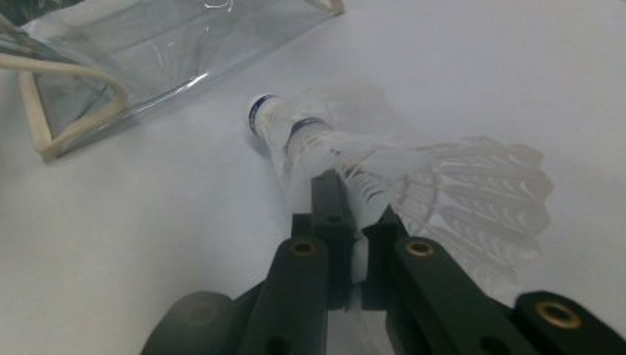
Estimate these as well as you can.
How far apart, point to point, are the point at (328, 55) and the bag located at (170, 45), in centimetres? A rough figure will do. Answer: 15 centimetres.
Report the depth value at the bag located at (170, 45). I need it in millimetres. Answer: 280 millimetres.
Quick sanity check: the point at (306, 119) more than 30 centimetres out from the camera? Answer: No.
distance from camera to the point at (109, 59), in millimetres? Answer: 280 millimetres.
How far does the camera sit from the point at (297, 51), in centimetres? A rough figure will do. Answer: 24 centimetres.
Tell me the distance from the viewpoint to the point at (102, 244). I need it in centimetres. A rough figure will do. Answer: 16 centimetres.
